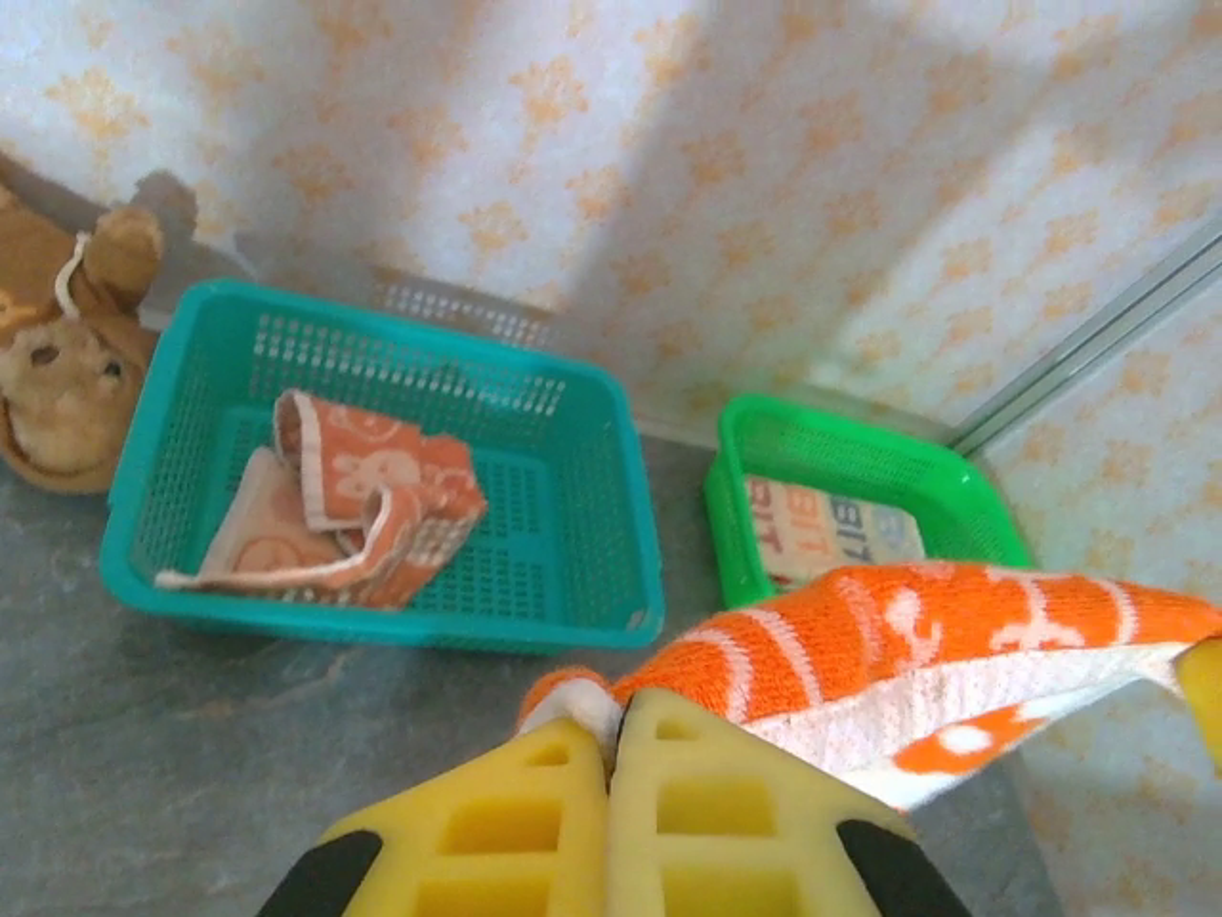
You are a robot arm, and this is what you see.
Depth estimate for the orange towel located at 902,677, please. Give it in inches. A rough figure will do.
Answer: The orange towel located at 902,677 sits 6 in from the camera.
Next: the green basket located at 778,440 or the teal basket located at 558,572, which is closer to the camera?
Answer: The green basket located at 778,440 and the teal basket located at 558,572 differ in depth, and the closer of them is the teal basket.
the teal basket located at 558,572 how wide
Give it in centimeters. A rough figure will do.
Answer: The teal basket located at 558,572 has a width of 36 cm.
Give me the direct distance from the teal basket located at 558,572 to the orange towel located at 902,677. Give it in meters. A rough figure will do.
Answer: distance from the teal basket located at 558,572 to the orange towel located at 902,677 is roughly 0.50 m
